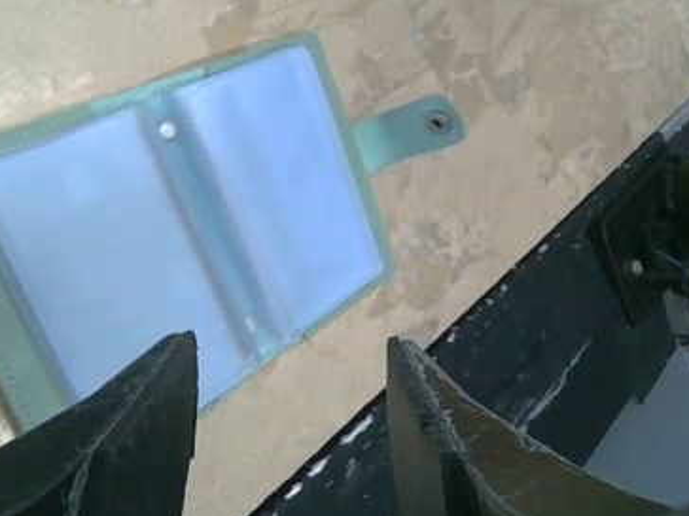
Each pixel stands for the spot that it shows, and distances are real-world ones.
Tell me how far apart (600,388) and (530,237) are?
0.318 ft

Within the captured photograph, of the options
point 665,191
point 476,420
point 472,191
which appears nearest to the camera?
point 476,420

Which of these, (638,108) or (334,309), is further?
(638,108)

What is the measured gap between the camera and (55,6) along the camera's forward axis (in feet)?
0.716

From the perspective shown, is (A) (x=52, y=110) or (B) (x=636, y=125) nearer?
(A) (x=52, y=110)

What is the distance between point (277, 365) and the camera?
26.9cm

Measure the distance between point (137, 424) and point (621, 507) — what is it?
0.061 metres

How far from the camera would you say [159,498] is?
11.2cm

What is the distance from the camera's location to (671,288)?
1.534ft

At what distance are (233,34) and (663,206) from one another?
313 millimetres

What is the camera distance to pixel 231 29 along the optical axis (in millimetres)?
263

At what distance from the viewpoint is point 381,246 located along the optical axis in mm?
302

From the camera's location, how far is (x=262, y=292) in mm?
255

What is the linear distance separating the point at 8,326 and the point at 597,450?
318 millimetres

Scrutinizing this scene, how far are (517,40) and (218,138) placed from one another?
214mm

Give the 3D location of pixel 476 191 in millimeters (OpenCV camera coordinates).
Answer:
(63, -32, 357)

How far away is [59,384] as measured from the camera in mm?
209

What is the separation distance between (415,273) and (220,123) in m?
0.119

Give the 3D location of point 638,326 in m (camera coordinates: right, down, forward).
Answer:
(0.175, 0.040, 0.442)

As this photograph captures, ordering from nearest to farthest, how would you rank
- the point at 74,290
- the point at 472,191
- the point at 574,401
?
the point at 74,290 → the point at 472,191 → the point at 574,401

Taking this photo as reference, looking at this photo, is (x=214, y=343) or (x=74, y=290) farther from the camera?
(x=214, y=343)

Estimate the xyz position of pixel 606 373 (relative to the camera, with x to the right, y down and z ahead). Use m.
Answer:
(0.146, 0.064, 0.417)

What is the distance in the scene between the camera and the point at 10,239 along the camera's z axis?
0.664 feet
